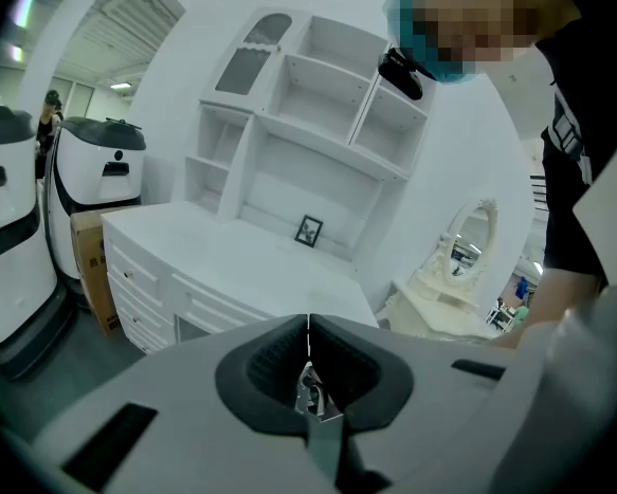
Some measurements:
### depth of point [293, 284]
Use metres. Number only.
0.540

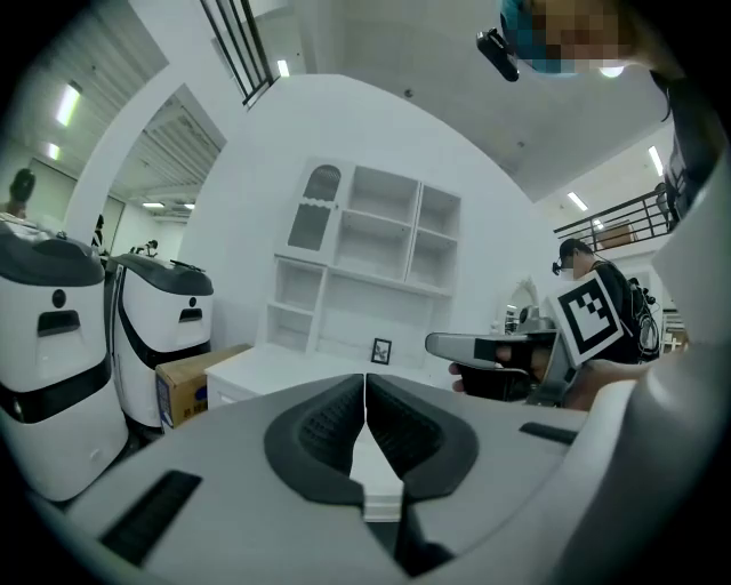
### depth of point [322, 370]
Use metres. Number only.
0.813

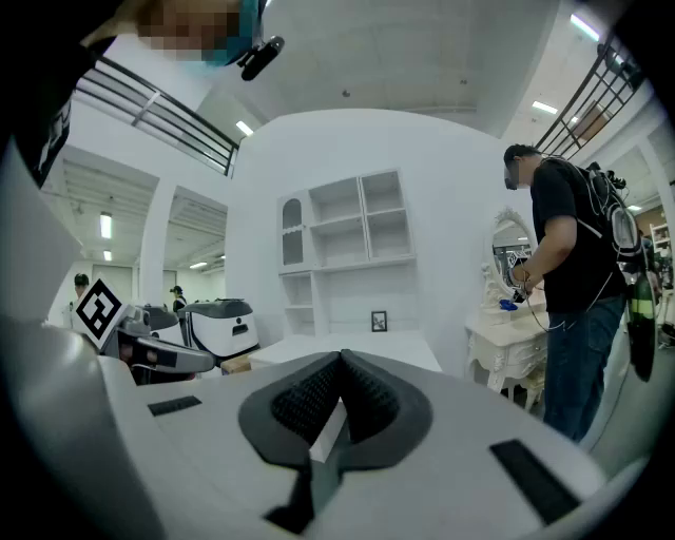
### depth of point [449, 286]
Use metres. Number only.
1.103

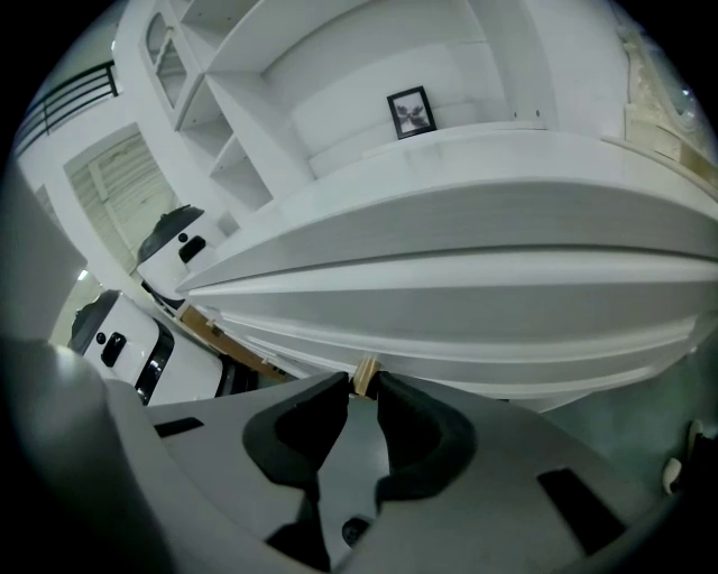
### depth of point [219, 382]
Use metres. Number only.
0.786

